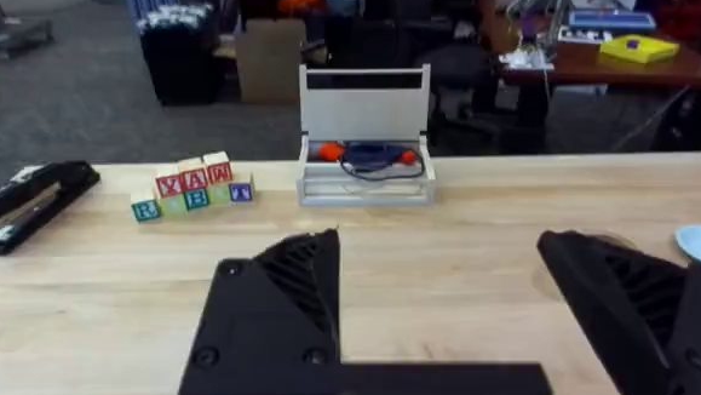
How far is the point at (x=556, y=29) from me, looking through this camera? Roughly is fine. 147 centimetres or so.
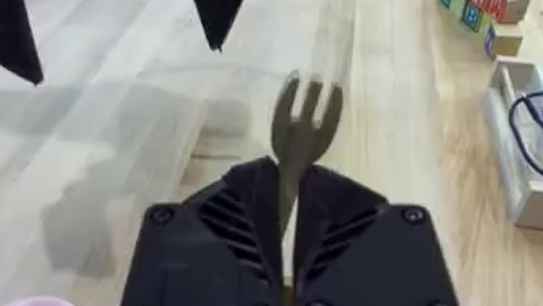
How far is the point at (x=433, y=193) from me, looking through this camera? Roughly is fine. 41 centimetres or so.
